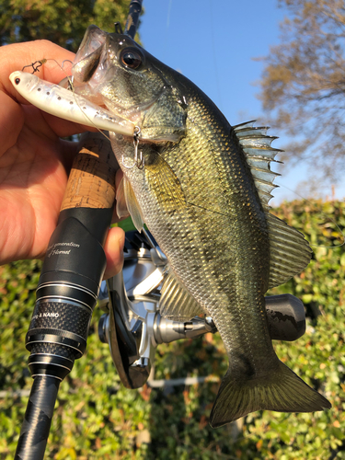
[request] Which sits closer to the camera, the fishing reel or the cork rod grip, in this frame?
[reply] The cork rod grip
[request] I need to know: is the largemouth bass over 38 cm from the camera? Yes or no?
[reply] No
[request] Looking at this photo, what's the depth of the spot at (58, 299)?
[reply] 15.7 cm
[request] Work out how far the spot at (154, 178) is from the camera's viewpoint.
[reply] 17.6 cm
